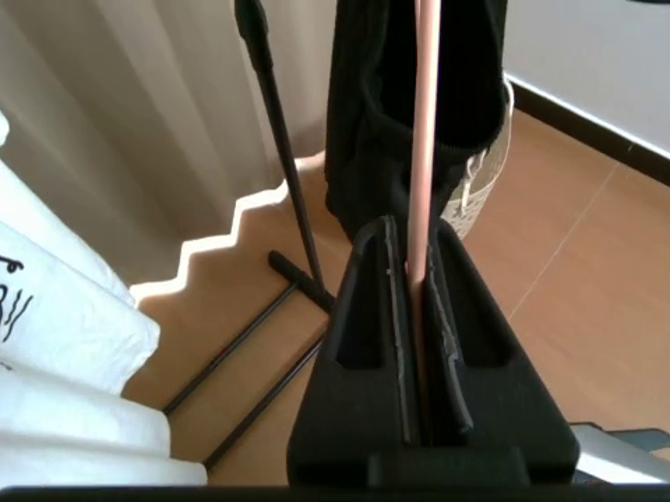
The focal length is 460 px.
hey which is further back, the surface at 515,29 or the surface at 619,25
[a] the surface at 619,25
[b] the surface at 515,29
[b] the surface at 515,29
Which one is farther, camera-wise: the surface at 182,211 or the surface at 263,412?
[a] the surface at 263,412
[b] the surface at 182,211
[b] the surface at 182,211
For my depth test, please say which of the surface at 85,197 and the surface at 253,148 is the farther object.
[a] the surface at 85,197
[b] the surface at 253,148
[b] the surface at 253,148
